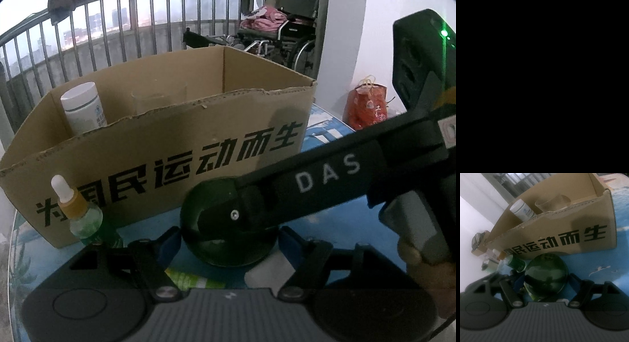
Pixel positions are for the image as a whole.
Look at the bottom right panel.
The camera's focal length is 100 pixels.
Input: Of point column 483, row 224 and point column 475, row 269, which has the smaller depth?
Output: Point column 483, row 224 is closest.
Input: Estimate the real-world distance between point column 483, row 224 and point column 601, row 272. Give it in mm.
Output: 1409 mm or so.
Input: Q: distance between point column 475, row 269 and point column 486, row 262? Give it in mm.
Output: Around 323 mm.
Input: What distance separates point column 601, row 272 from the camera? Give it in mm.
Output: I'd estimate 153 mm.
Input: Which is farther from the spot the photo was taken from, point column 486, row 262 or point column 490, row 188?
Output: Point column 486, row 262 sits farther back.
